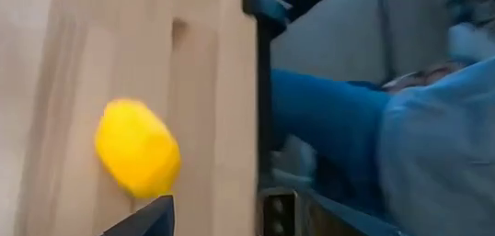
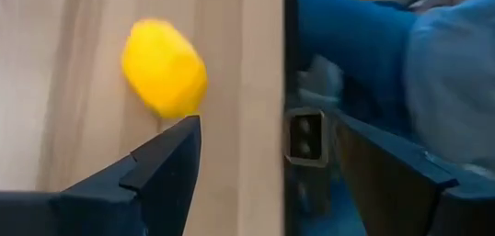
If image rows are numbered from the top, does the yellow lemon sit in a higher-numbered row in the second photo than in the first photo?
no
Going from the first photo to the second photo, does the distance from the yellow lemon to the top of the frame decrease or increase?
decrease
